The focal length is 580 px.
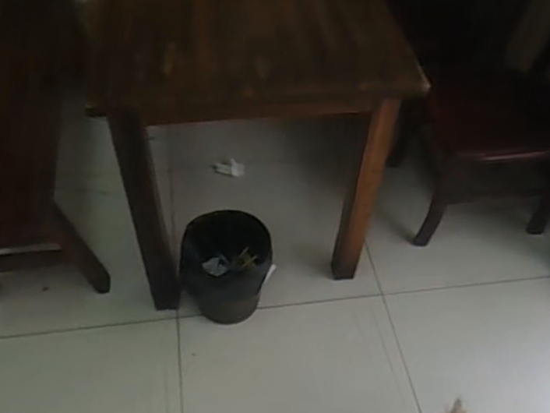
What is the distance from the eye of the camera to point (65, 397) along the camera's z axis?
1456mm

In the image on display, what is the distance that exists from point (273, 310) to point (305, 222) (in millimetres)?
470

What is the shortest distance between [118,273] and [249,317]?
16.17 inches

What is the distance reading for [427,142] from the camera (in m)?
1.76

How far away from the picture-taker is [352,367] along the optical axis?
59.29 inches

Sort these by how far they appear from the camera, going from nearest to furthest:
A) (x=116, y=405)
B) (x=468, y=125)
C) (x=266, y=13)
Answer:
(x=266, y=13) < (x=116, y=405) < (x=468, y=125)

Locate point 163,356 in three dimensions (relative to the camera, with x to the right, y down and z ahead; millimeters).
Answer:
(-290, 389, 1506)

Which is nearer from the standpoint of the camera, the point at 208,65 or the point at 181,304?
the point at 208,65

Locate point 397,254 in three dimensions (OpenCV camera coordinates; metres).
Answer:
(0.402, 0.157, 1.902)

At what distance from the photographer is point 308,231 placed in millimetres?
1981

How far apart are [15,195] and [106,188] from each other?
26.2cm

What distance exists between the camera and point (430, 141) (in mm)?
1753

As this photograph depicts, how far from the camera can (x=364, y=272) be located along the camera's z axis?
1750 millimetres

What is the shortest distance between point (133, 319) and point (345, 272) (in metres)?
0.61

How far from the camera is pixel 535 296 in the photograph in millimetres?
1719

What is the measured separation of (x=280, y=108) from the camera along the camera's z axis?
1.17m

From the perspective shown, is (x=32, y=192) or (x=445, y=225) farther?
(x=445, y=225)

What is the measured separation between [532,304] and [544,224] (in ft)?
0.80

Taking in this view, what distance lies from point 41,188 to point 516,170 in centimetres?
137.4

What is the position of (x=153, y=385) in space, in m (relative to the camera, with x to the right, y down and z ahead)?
(-0.309, 0.453, 1.470)

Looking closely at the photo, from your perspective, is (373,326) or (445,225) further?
(445,225)

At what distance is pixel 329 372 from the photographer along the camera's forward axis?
1.51m

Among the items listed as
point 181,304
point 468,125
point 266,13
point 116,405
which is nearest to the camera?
point 266,13
